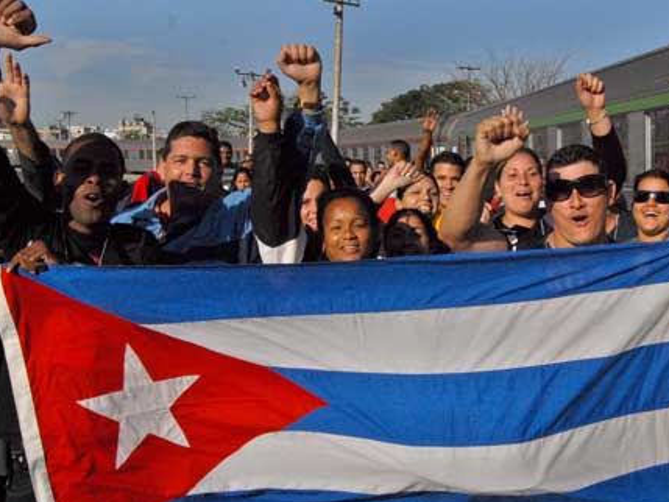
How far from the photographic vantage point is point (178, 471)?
10.7 ft

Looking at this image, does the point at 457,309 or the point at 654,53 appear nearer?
the point at 457,309

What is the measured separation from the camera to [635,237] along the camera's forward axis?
444 centimetres

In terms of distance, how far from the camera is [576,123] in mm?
14313

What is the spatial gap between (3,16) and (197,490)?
171cm

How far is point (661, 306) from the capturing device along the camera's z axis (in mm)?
3354

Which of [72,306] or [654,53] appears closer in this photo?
[72,306]

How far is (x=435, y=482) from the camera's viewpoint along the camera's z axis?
325 centimetres

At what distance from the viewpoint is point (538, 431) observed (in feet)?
10.8

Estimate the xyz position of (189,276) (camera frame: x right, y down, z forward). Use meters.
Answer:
(-0.51, 0.09, 3.31)

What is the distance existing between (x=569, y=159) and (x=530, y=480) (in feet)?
4.03

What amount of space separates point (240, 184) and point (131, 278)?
17.6ft

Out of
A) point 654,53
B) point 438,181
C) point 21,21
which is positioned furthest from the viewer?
point 654,53

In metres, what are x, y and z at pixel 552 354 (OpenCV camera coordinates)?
(0.80, 0.38, 3.35)

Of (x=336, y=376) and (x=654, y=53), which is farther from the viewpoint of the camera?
(x=654, y=53)

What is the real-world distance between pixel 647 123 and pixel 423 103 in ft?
193

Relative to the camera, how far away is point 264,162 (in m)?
3.32

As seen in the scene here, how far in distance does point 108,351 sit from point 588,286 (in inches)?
68.4

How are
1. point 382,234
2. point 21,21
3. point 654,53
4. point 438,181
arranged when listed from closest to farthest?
1. point 21,21
2. point 382,234
3. point 438,181
4. point 654,53

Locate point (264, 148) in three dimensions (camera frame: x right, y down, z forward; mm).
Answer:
(-249, -363, 3319)

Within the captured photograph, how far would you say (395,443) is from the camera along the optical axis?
128 inches

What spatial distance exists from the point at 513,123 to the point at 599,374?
3.22ft

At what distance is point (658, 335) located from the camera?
335 centimetres
